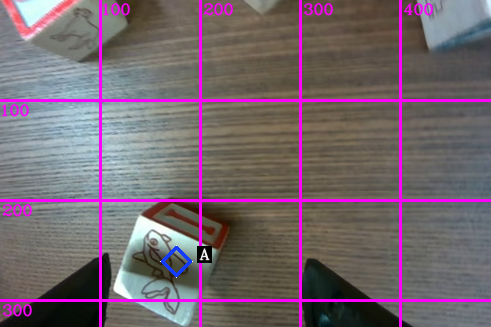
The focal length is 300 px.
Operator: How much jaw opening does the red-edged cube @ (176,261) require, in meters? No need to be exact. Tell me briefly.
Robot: It's about 0.03 metres across.
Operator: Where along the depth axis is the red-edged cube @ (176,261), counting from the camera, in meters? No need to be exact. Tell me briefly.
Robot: Close to 0.10 metres.
